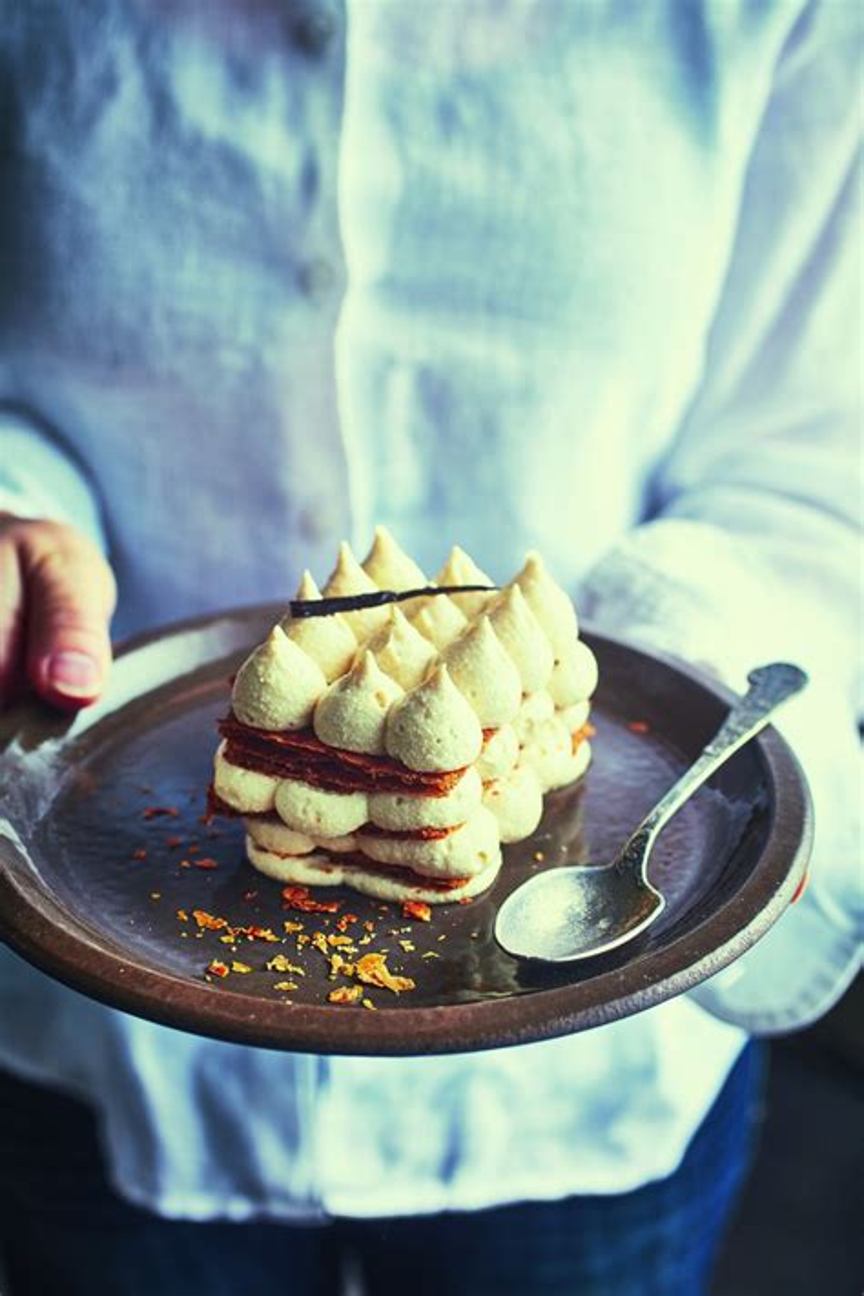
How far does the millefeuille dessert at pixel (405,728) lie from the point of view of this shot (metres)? 0.503
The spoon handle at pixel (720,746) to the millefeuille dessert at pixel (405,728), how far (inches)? 3.7
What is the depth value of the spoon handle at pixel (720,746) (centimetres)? 53.4
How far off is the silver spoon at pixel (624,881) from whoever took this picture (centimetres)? 50.1
